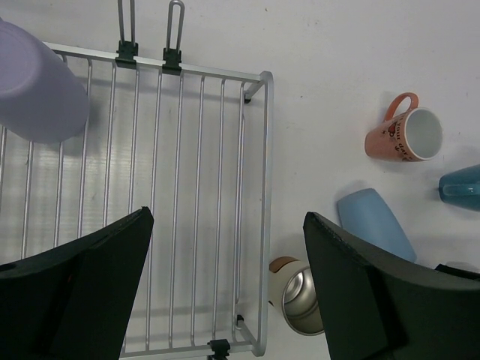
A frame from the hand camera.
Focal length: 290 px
What would the camera-frame (x right, y down, z forward) coordinates of the salmon-pink mug be, in cm, if you shifted the origin to the gripper's fingertips?
=> [21.3, -7.6, 21.5]
Suppose the fingertips of the gripper sit at the origin. Along the camera axes, x right, y down, z forward, where is the lavender cup, in cm?
=> [-13.3, -8.4, 5.1]
